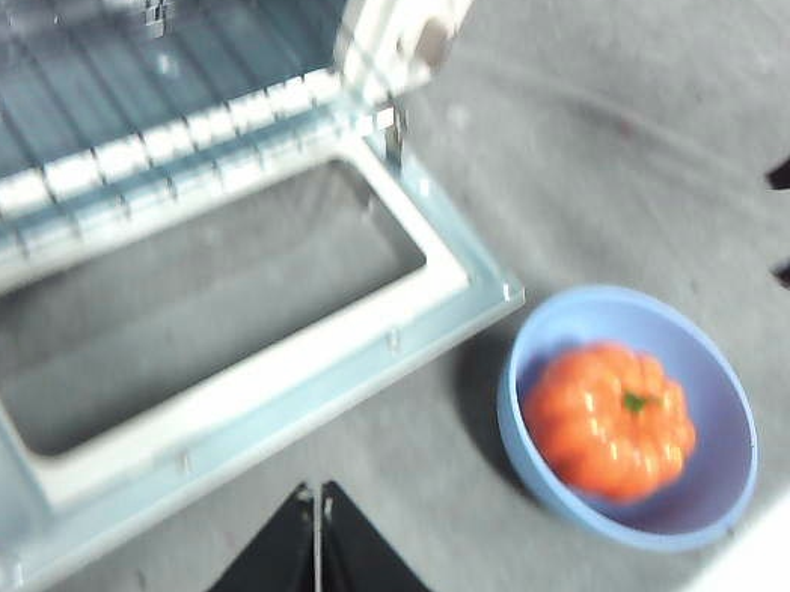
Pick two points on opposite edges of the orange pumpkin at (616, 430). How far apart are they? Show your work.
Actual size ≈ 7.9 cm
Edge pixels: (571, 351), (652, 492)
Size in the image = √((652 − 571)² + (492 − 351)²) = 163 px
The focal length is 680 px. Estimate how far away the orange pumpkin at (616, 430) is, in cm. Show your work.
Distance = focal length × actual size ÷ size in the image = 680 × 7.9 ÷ 163 = 33.0 cm
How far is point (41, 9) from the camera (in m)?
0.410
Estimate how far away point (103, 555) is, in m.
0.315
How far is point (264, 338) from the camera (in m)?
0.380
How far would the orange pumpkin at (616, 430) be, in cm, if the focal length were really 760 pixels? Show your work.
Distance = focal length × actual size ÷ size in the image = 760 × 7.9 ÷ 163 = 36.8 cm
